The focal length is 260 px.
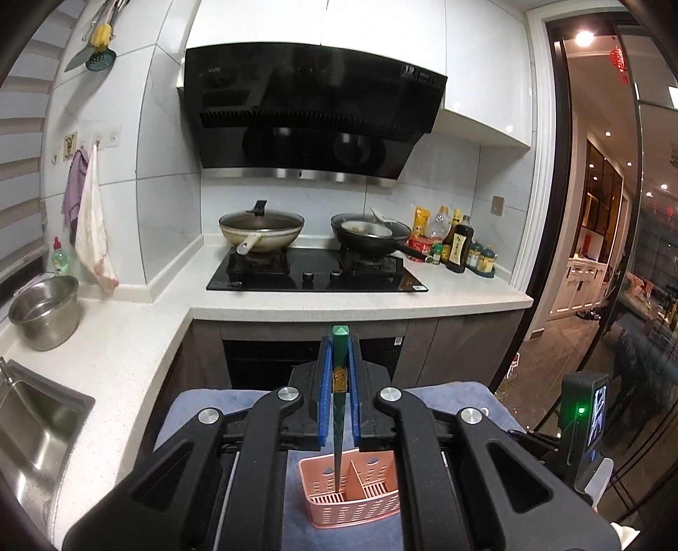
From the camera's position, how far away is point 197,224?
1073 millimetres

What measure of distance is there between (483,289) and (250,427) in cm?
113.1

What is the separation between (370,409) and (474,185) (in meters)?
1.575

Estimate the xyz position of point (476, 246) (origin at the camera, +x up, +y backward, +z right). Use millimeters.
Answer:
(148, -1207, 702)

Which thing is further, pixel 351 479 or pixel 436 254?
pixel 436 254

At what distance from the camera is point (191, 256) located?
3.203 feet

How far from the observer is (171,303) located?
649 mm

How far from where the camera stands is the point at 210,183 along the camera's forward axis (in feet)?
3.469

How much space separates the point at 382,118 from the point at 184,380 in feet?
3.432

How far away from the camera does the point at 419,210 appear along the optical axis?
1.284m

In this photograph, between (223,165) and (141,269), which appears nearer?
(141,269)

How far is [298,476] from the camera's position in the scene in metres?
0.320

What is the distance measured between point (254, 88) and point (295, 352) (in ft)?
2.865

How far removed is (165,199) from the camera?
702 millimetres

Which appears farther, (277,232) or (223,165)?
(223,165)

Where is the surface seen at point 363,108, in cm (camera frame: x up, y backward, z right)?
(57.3, -76.5, 8.2)

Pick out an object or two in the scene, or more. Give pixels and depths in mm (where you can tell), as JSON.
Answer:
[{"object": "blue cloth", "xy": [189, 401], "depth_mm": 427}, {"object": "basket", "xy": [352, 488], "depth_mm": 261}, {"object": "green chopstick", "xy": [338, 428]}, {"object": "green light", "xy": [582, 410]}]

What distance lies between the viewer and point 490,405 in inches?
18.48
